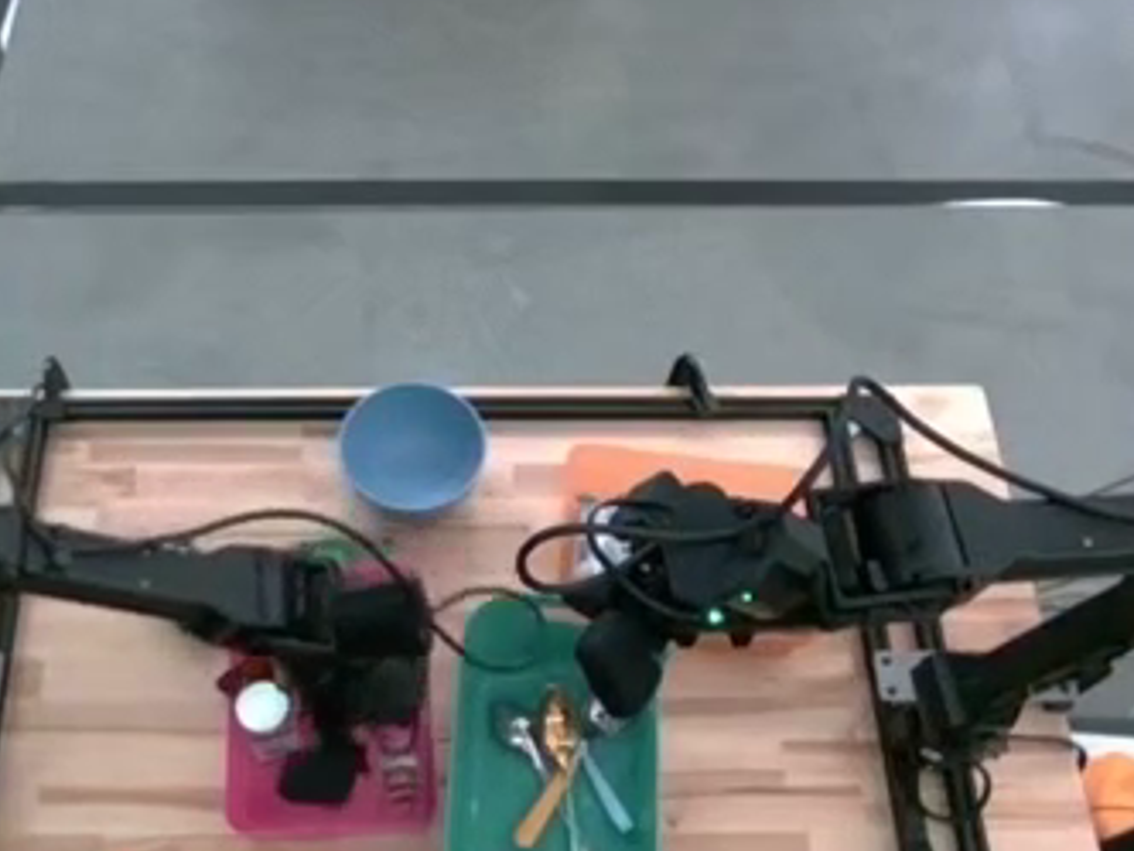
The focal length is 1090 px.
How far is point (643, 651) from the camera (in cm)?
68.9
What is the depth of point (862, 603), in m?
0.598
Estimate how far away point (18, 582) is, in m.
0.686
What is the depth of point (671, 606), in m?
0.703
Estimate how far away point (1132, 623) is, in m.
0.748
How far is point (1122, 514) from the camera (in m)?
0.623
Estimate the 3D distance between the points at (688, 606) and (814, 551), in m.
0.113
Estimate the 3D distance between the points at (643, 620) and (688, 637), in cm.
3.2
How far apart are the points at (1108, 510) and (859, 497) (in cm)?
14.0
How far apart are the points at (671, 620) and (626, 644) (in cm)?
4.9
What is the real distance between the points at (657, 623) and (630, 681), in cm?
5.5
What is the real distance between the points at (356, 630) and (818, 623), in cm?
33.3
